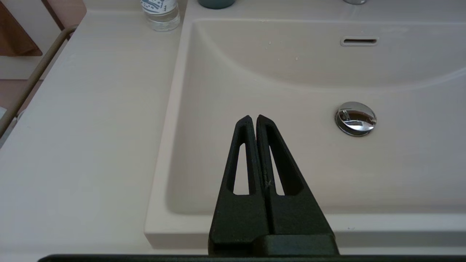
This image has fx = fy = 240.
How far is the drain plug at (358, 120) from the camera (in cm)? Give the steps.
Actual size: about 6.9 cm
Opposite edges: (338, 108), (372, 129)
Size in the image = sqrt((372 - 338)^2 + (129 - 108)^2) = 40 px
Depth = focal length * actual size / size in the image = 240 * 6.9 / 40 = 41.4 cm
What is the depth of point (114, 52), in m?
0.434
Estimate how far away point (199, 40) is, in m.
0.401
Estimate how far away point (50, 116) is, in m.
0.348
